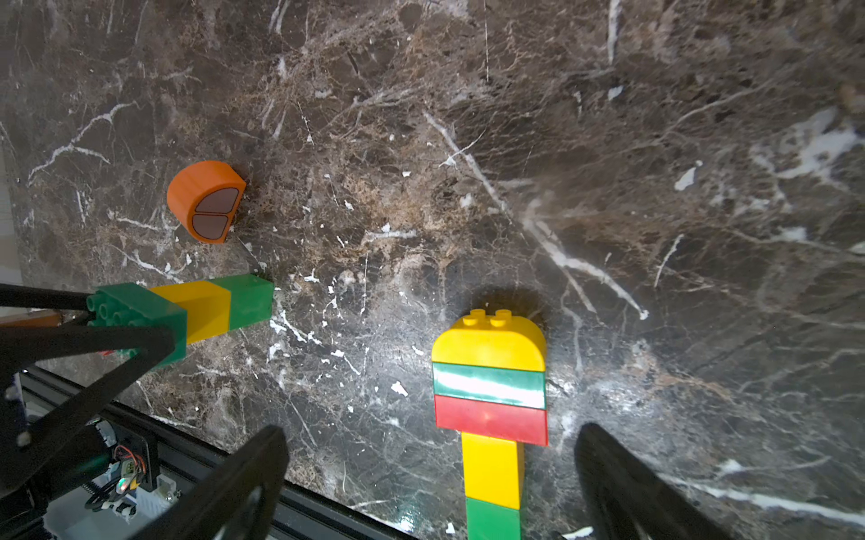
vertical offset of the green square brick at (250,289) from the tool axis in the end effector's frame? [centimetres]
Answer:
Down by 3.9cm
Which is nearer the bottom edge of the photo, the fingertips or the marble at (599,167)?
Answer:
The fingertips
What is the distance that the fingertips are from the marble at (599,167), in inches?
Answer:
6.0in
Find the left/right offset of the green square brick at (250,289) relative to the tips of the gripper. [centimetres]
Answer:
Left by 15.2cm
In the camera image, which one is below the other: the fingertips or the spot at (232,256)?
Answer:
The fingertips
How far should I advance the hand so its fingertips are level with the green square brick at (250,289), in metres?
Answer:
0.154m
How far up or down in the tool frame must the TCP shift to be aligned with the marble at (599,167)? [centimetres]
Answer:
Up by 6.0cm
